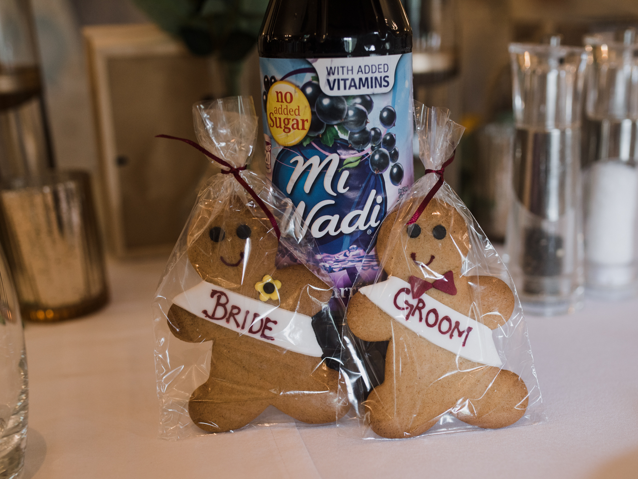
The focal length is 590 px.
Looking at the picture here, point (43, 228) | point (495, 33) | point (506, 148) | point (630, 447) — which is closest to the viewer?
point (630, 447)

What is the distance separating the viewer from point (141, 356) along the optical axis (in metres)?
0.60

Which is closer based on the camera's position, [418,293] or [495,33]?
[418,293]

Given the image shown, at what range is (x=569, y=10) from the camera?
3.16 feet

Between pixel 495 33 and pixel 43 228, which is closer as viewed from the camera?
pixel 43 228

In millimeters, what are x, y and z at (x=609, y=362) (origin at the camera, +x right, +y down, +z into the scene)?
(269, 114, 557)

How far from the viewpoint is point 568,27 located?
81cm

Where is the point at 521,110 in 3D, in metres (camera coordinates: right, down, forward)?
(0.21, -0.14, 0.63)

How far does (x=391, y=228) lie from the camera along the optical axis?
18.1 inches

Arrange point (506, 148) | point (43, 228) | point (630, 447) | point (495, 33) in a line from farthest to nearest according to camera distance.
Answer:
point (495, 33) > point (506, 148) > point (43, 228) > point (630, 447)

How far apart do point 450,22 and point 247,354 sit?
613 millimetres

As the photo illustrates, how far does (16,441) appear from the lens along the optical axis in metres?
0.40

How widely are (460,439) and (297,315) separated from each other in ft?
0.50

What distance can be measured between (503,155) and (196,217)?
1.57 ft

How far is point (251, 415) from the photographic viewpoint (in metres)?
0.46

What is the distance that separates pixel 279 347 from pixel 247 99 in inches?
7.7

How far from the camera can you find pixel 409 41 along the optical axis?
459 mm

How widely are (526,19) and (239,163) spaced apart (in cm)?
65

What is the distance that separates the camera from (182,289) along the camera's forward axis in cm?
46

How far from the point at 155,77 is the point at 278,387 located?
0.51 meters

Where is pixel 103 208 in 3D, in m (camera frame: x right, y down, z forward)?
(-0.32, -0.05, 0.86)

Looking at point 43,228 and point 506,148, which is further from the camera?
point 506,148

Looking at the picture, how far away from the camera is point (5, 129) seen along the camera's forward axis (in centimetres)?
78
